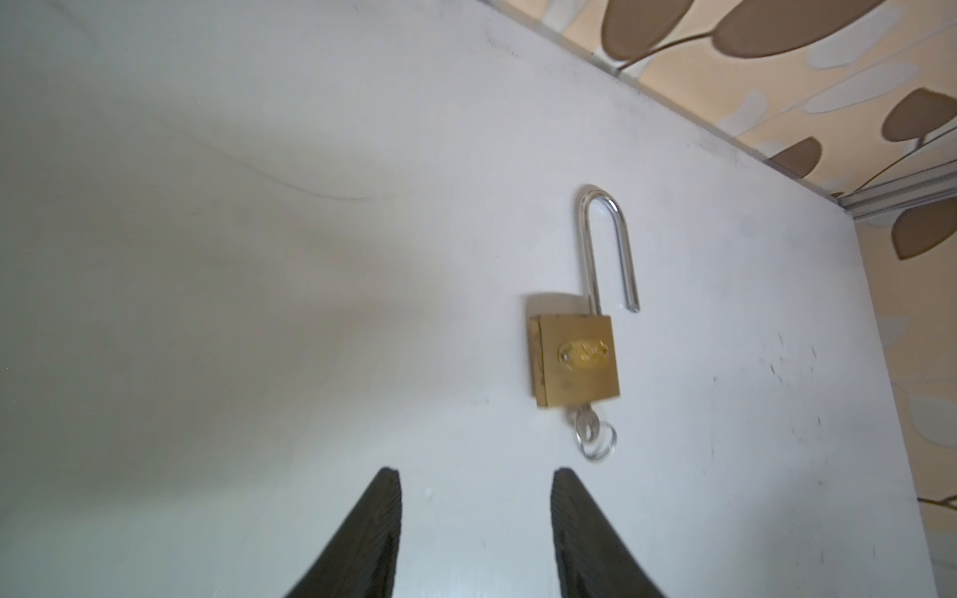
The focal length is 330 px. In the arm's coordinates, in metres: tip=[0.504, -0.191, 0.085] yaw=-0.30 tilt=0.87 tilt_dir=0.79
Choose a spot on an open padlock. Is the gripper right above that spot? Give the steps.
Open padlock: pixel (574, 357)
Spot straight below the gripper: (406, 460)
Offset right in the image ≈ 0.084 m
Offset up in the image ≈ 0.044 m
Image right, in the arm's axes = (cos(yaw), sin(yaw)) = (cos(-0.30), sin(-0.30)) = (0.955, -0.296)
Image up, in the arm's axes = (-sin(yaw), cos(yaw)) = (0.296, 0.955)
Move = offset right × image right + offset up × image up = 0.084 × (0.955, -0.296) + 0.044 × (0.296, 0.955) = (0.093, 0.017) m
Goal = tip + move = (0.504, -0.191) + (0.093, 0.017) = (0.597, -0.174) m
Length of the move = √(0.093² + 0.017²) = 0.095 m
Lined up (within 0.02 m)? 0.095 ≥ 0.02, so no
